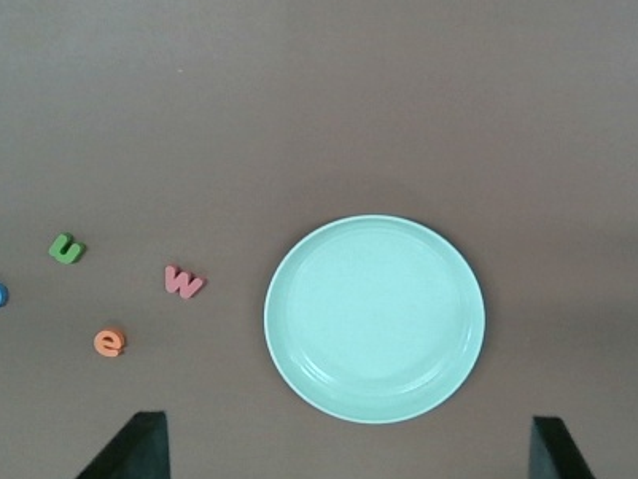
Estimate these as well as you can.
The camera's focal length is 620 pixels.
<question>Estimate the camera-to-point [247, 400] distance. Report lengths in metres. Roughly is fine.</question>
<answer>0.62</answer>
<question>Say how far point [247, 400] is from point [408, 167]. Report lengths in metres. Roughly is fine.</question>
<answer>0.27</answer>
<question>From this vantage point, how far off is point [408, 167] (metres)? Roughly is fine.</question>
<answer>0.55</answer>
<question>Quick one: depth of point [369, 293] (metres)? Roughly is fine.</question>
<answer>0.57</answer>
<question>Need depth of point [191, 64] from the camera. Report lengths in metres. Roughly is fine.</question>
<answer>0.55</answer>
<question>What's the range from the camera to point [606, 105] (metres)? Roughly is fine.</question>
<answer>0.51</answer>
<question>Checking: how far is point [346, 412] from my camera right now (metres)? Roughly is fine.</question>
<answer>0.59</answer>
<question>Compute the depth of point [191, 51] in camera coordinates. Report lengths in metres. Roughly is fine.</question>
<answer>0.55</answer>
